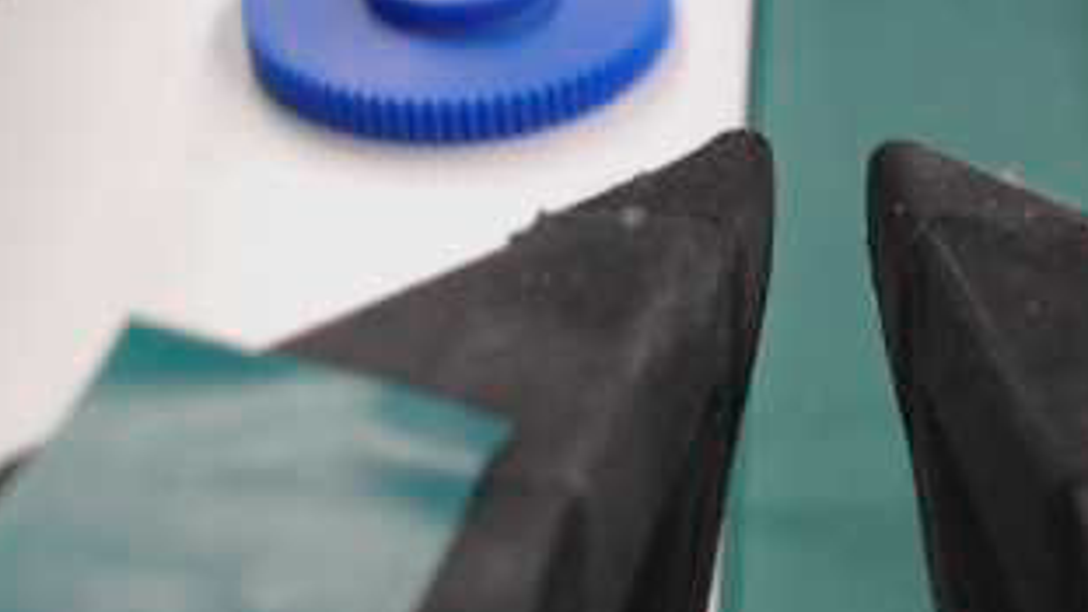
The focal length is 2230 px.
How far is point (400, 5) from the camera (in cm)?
53.8
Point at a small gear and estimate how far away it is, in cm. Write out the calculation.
Location: (456, 8)
Opposite edges: (246, 8), (669, 8)
Span in pixels = 669 - 246 = 423 px
Physical span: about 10.4 cm
Distance from the camera = focal length * physical span / span in pixels = 2230 * 10.4 / 423 = 54.8 cm
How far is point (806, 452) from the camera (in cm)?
44.2
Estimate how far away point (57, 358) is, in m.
0.460
